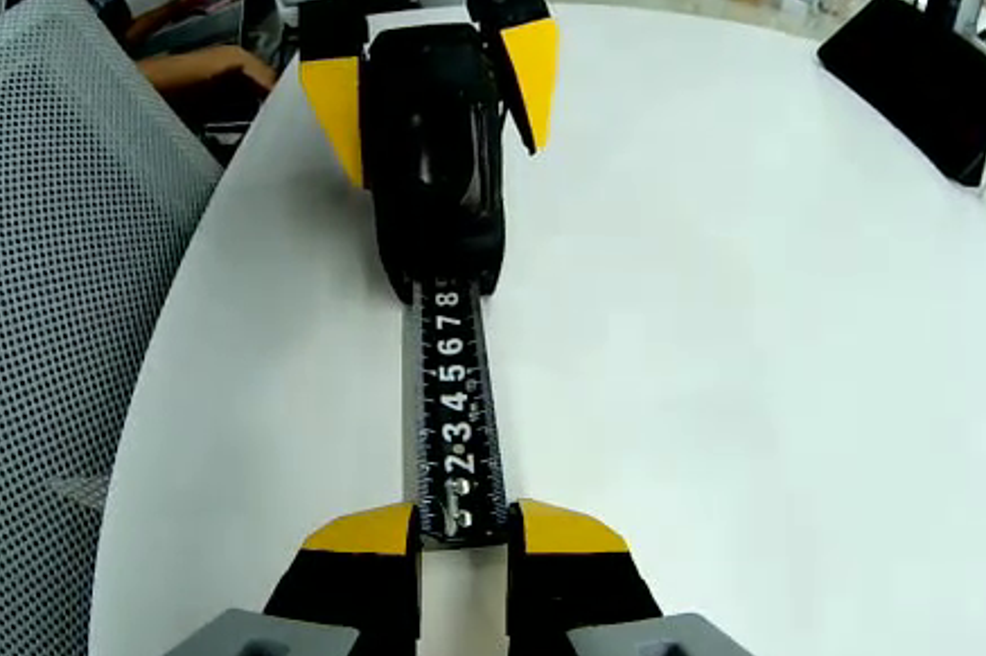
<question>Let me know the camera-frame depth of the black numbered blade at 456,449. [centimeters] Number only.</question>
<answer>12.7</answer>
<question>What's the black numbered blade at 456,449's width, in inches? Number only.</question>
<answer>0.9</answer>
